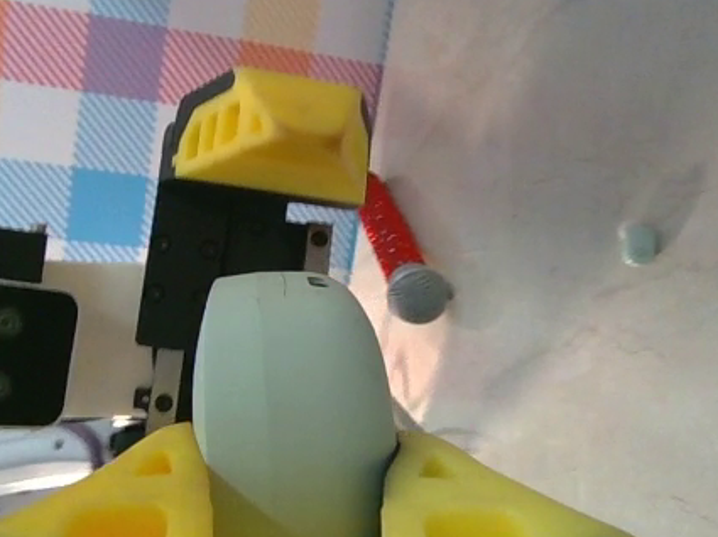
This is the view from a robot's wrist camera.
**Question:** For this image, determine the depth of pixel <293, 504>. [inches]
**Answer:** 3.4 in

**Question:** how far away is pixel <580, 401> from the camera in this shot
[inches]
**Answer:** 16.1 in

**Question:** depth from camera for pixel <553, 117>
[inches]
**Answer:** 17.9 in

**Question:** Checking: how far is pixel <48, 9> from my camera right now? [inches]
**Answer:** 27.0 in

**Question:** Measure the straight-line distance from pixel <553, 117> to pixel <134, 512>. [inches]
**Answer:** 17.1 in

